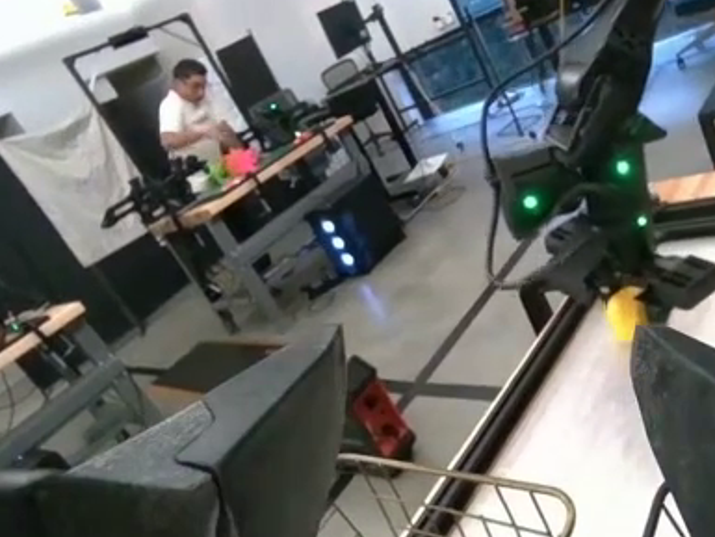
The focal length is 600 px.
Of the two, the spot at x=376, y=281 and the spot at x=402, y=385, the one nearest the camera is the spot at x=402, y=385.
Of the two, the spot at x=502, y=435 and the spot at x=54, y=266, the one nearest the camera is the spot at x=502, y=435.
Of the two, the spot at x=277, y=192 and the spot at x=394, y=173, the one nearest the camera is the spot at x=277, y=192.
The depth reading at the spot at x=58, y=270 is 4.43 meters.
